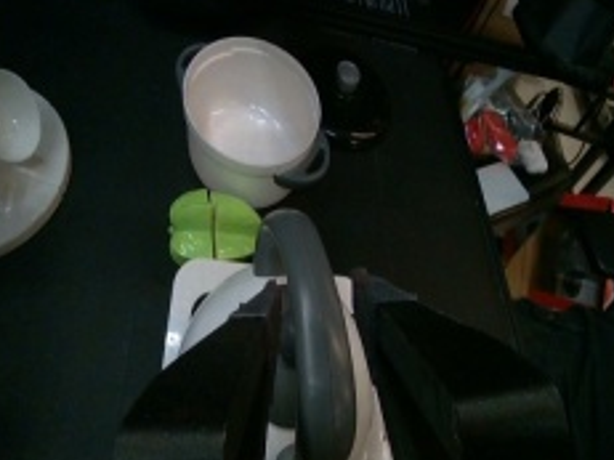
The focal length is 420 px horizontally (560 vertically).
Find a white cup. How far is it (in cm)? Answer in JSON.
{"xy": [245, 113], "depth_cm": 42.8}
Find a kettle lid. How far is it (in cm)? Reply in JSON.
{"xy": [354, 83], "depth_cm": 46.2}
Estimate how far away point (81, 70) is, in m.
0.41
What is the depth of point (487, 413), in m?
0.07
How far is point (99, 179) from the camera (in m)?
0.36
